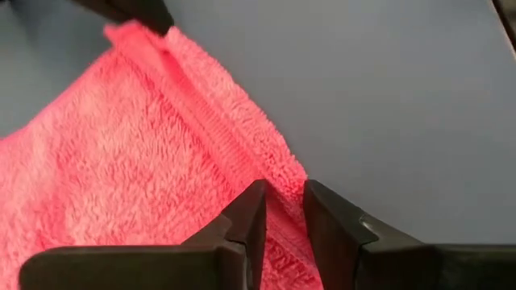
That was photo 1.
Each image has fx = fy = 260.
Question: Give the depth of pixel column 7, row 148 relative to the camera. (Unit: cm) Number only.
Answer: 13.9

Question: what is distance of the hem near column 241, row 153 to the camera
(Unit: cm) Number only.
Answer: 12.2

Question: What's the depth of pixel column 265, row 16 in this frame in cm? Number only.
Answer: 14.3

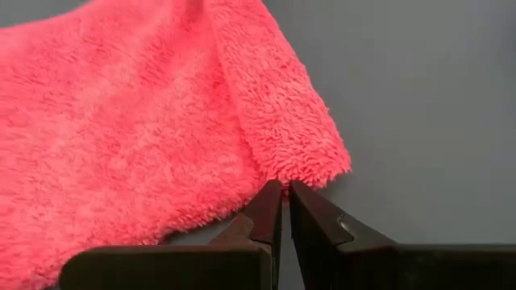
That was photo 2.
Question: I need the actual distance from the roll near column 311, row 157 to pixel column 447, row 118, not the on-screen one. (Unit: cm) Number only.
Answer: 10.2

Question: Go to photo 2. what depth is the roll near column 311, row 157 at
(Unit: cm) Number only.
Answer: 11.2

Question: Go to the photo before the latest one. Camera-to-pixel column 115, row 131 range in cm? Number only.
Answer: 13.4

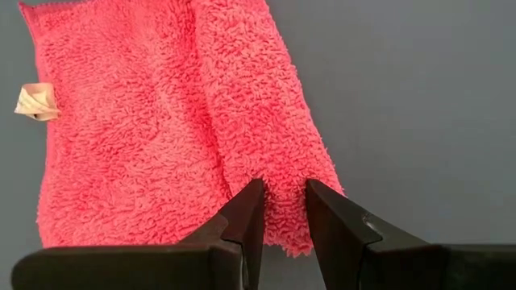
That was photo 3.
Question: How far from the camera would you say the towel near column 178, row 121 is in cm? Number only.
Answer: 13.1

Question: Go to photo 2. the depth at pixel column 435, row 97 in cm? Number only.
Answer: 16.1

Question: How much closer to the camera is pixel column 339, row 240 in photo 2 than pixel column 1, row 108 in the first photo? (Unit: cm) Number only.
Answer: 8.9

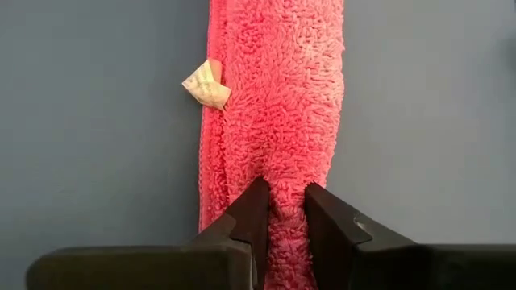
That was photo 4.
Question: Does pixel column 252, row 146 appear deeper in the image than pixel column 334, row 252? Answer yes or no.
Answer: Yes.

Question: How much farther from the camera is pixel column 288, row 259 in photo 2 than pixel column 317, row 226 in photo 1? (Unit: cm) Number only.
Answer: 2.9

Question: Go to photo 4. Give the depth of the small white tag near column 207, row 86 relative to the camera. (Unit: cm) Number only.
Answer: 10.9

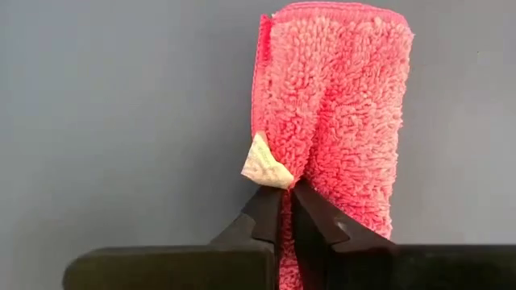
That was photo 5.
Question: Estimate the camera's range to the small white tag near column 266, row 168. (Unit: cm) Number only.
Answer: 9.2

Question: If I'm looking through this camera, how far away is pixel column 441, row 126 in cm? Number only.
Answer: 11.4

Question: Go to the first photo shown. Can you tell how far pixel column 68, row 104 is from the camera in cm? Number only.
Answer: 14.0

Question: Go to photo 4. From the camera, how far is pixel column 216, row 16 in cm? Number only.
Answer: 11.8

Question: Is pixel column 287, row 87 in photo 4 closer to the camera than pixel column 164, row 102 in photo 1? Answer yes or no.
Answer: Yes.

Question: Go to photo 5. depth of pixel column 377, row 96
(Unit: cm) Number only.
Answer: 9.1

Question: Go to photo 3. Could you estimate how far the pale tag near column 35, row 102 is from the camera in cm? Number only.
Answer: 13.3

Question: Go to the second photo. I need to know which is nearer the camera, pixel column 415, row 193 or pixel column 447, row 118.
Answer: pixel column 415, row 193

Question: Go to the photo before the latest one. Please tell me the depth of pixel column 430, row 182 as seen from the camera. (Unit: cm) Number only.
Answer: 17.9

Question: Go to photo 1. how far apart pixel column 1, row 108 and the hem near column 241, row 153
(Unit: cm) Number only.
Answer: 14.5

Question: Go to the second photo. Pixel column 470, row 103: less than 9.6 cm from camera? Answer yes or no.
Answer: No.

